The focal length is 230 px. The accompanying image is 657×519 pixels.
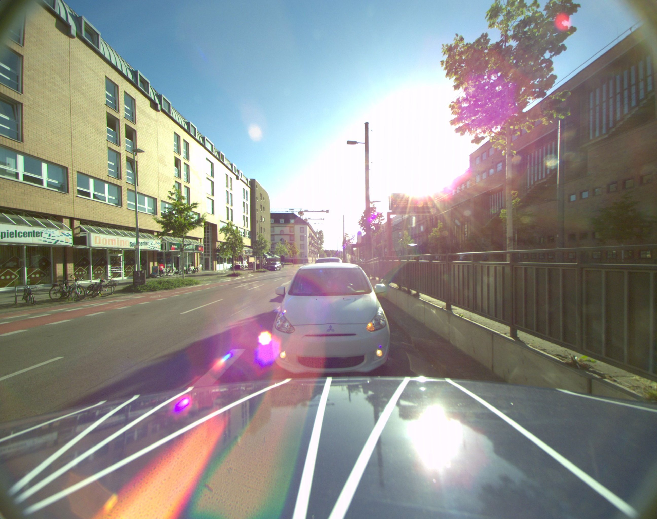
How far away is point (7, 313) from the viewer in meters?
8.92

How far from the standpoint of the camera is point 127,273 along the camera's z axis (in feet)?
68.2

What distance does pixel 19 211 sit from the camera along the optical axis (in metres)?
13.2

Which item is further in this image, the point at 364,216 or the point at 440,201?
the point at 440,201

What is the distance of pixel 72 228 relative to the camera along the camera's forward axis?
1580 centimetres

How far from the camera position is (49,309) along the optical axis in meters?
9.76

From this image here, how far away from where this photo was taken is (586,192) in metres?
25.1

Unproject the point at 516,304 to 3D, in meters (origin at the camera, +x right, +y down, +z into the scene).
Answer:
(1.98, 0.45, 2.44)

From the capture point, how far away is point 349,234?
3208cm

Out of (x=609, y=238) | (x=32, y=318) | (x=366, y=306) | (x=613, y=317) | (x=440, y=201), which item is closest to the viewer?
(x=613, y=317)

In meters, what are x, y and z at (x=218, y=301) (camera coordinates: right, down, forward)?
(-4.95, 1.74, 10.27)

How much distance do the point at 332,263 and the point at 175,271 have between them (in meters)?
21.9

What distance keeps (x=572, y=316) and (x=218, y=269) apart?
133 ft

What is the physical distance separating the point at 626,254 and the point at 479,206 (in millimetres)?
23949

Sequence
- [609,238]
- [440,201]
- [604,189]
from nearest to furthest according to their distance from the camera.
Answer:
[609,238]
[604,189]
[440,201]

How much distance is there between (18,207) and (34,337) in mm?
13228

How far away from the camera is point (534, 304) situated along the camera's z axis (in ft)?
7.41

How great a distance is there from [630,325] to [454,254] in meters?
56.6

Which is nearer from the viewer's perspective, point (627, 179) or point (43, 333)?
point (43, 333)

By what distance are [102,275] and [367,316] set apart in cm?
2419

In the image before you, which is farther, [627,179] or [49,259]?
[627,179]

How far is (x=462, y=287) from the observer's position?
347 cm

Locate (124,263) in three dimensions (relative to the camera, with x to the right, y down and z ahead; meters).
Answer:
(-18.26, 0.16, 20.54)
